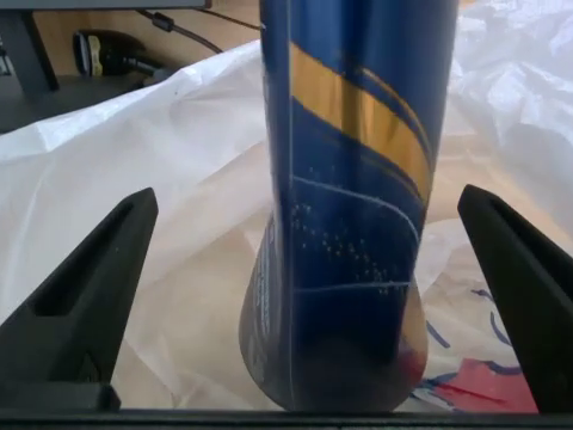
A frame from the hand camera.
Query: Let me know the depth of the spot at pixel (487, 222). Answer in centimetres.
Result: 10.6 cm
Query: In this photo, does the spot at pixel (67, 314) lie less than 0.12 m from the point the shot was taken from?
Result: Yes
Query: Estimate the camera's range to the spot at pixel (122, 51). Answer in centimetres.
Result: 53.6 cm
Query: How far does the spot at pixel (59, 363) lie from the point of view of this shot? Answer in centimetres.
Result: 6.5 cm
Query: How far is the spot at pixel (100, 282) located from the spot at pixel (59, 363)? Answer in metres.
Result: 0.019 m
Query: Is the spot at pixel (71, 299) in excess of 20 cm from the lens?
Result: No
